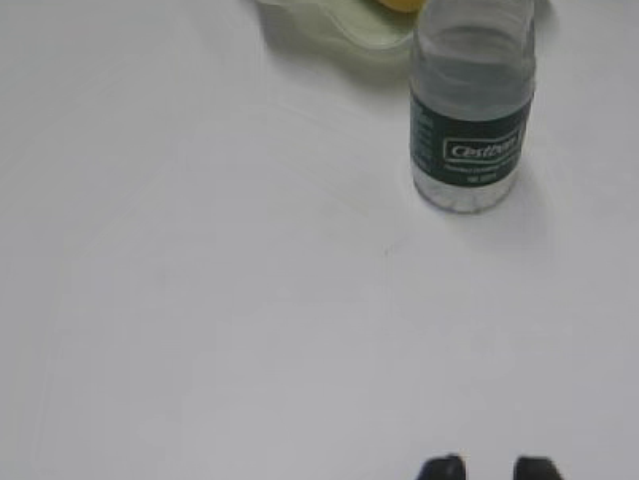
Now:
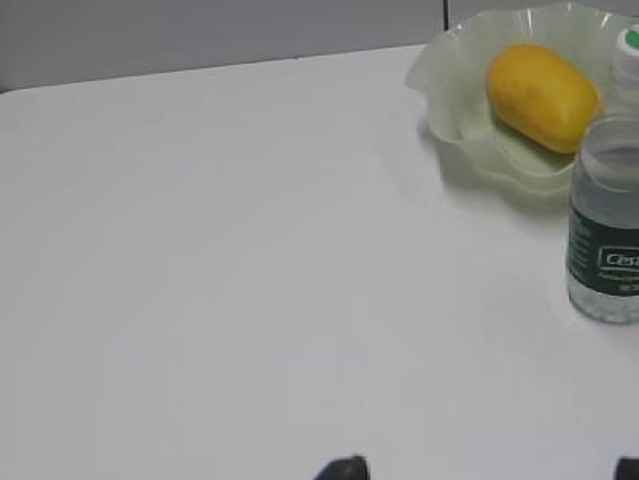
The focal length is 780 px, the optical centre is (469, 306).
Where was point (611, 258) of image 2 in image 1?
[456, 150]
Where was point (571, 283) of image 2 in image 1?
[416, 170]
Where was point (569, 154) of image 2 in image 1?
[409, 16]
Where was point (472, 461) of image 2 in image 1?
[317, 377]
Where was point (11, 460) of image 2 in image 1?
out of view
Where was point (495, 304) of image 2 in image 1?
[333, 195]
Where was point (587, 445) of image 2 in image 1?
[436, 351]
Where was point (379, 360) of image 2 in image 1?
[204, 267]
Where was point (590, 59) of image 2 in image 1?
out of view
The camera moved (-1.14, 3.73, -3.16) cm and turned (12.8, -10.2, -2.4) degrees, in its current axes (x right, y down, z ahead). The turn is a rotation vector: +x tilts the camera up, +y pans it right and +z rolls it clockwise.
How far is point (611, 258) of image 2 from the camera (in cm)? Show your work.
Match in image 1: (456, 150)
Lens distortion: small
With the camera's turn undone = (456, 150) rotated by (-12.8, 10.2, 2.4) degrees = (598, 328)
Parallax in y = 328 - 258 = 70 px
Pixels from centre = 328 - 306 = 22 px
Depth = (focal length * move down - pixels from centre * move ahead) / parallax = (780 * 3.73 - 22 * (-3.16)) / 70 = (2909.4 - (-69.52)) / 70 = 2978.92 / 70 = 42.6 cm
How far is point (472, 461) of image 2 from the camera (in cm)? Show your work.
Match in image 1: (317, 377)
Lens distortion: small
With the camera's turn undone = (317, 377) rotated by (-12.8, 10.2, 2.4) degrees = (448, 553)
Parallax in y = 553 - 461 = 92 px
Pixels from centre = 553 - 306 = 247 px
Depth = (focal length * move down - pixels from centre * move ahead) / parallax = (780 * 3.73 - 247 * (-3.16)) / 92 = (2909.4 - (-780.52)) / 92 = 3689.92 / 92 = 40.1 cm
